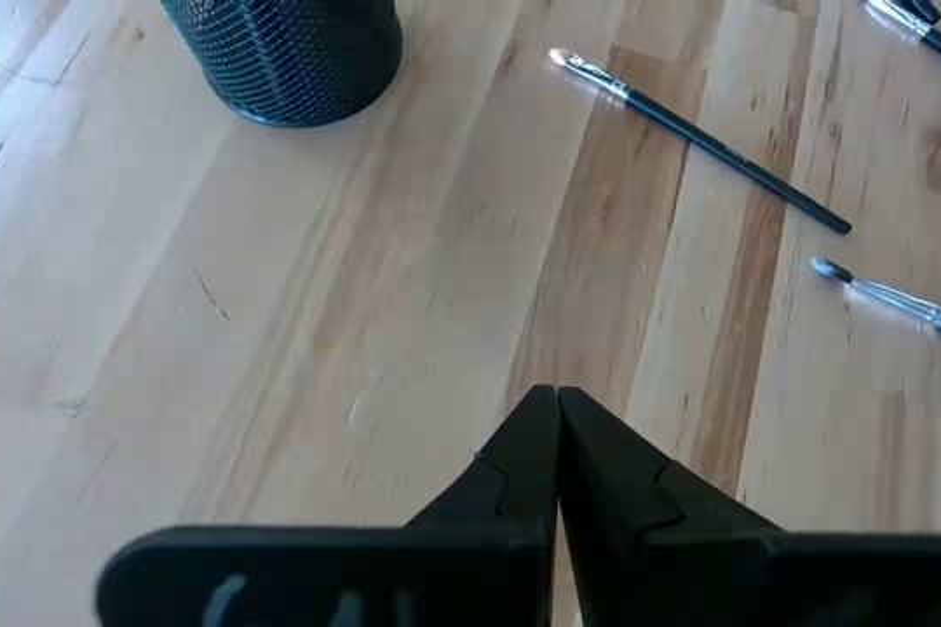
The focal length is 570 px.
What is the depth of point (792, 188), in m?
0.226
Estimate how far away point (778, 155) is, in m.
0.235
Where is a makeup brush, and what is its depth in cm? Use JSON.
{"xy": [565, 58], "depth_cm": 24.1}
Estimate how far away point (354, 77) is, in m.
0.213
